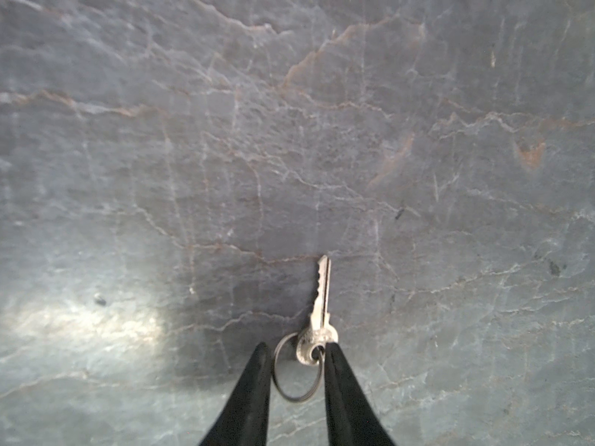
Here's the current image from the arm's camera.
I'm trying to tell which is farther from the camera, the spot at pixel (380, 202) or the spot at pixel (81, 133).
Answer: the spot at pixel (380, 202)
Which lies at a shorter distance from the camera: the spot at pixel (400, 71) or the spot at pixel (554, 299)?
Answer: Looks like the spot at pixel (400, 71).
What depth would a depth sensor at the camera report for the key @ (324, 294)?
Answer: About 0.105 m.
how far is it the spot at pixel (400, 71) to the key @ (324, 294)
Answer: I get 0.089 m.
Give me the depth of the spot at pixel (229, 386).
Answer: Approximately 0.102 m.
